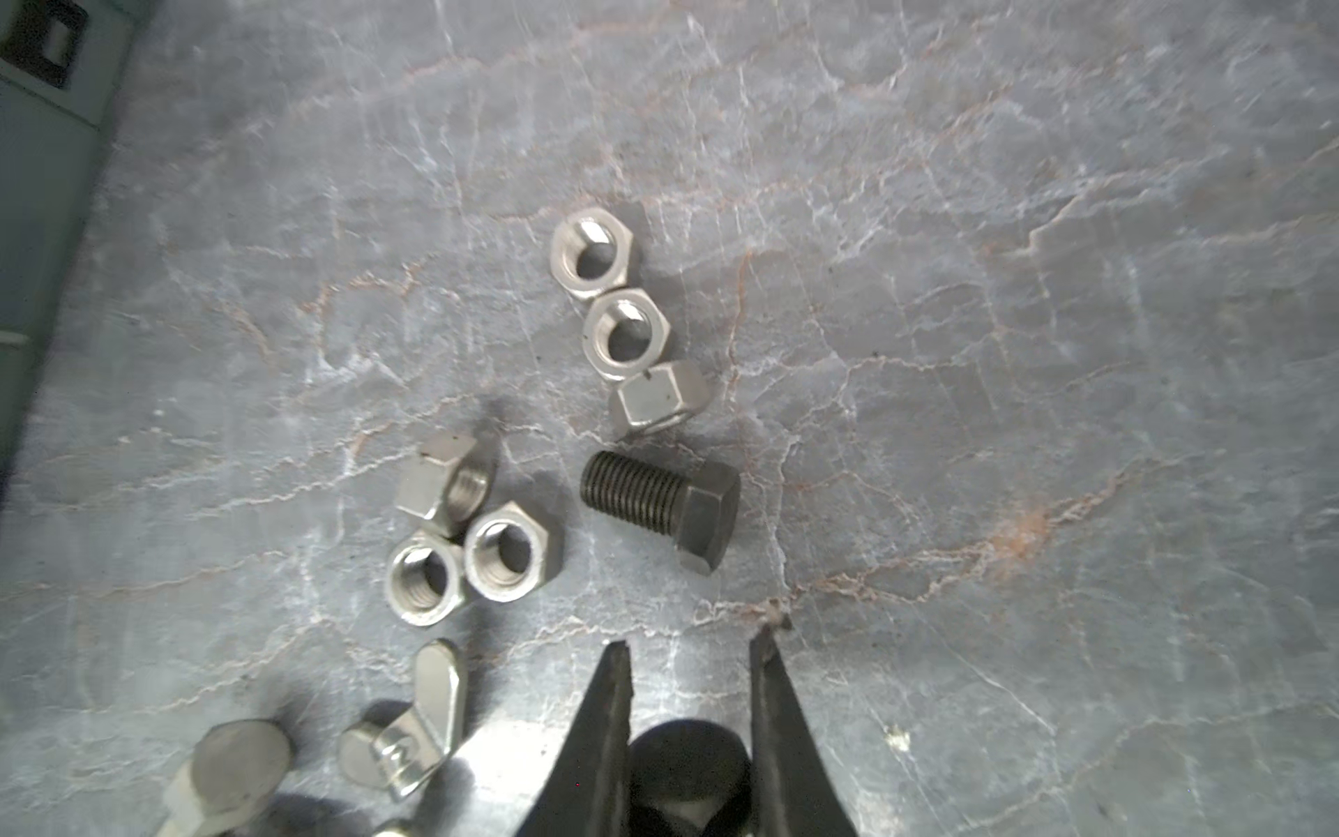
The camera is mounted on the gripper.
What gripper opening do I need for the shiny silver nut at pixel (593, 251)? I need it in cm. 2.6 cm
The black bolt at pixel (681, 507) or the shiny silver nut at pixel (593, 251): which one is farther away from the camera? the shiny silver nut
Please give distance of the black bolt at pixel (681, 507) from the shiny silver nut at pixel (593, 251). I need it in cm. 7.9 cm
